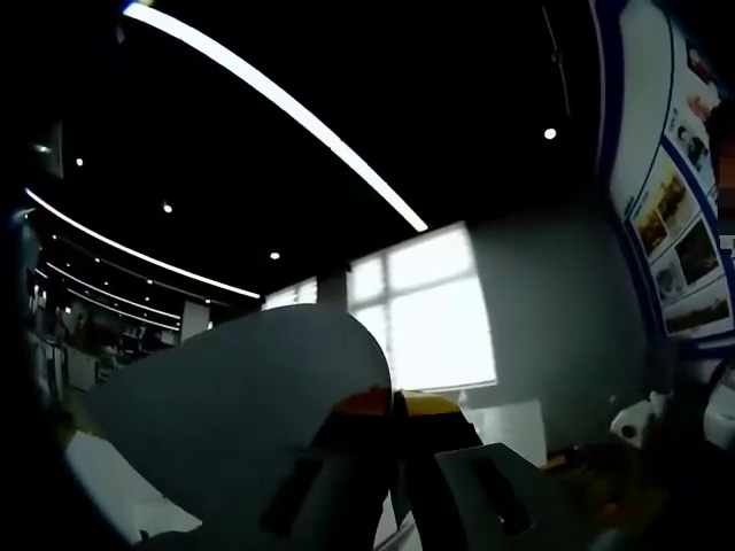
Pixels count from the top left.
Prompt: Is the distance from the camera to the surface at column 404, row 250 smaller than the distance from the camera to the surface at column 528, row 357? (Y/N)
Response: N

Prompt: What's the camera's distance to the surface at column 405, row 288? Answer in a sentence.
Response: Measured from the camera, the surface at column 405, row 288 is 2.86 m away.

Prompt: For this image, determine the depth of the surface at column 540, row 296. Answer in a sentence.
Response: The camera is separated from the surface at column 540, row 296 by 1.98 m.

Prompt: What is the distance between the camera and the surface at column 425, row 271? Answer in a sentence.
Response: The depth of the surface at column 425, row 271 is 2.78 m.

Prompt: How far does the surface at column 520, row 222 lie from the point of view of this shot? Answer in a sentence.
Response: From the viewpoint of this photo, the surface at column 520, row 222 is 2.29 m away.

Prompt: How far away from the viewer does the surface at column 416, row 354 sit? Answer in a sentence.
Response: The camera is separated from the surface at column 416, row 354 by 2.54 m.

